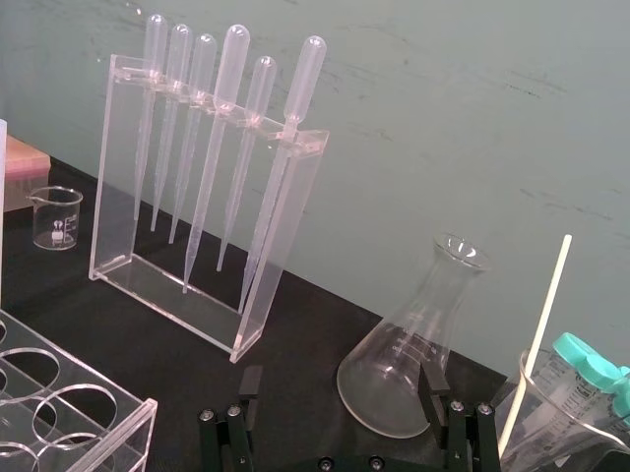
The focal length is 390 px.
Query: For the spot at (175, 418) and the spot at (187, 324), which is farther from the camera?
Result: The spot at (187, 324).
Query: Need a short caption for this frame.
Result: Lab equipment on a black bench
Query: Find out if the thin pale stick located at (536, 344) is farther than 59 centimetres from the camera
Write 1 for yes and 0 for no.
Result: 0
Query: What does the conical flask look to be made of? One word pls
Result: Glass
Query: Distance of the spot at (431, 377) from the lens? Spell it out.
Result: Sixteen centimetres.
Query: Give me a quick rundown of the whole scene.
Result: A black tabletop against a grey-green wall holds a clear rack with six plastic droppers, a conical flask and a small beaker. A clear rack with round holes is at lower left, and a clear container at lower right holds tubes with teal caps and a thin pale stick. Dark gripper fingers show along the bottom edge.
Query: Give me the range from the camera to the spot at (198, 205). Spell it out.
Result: Twenty-eight centimetres.
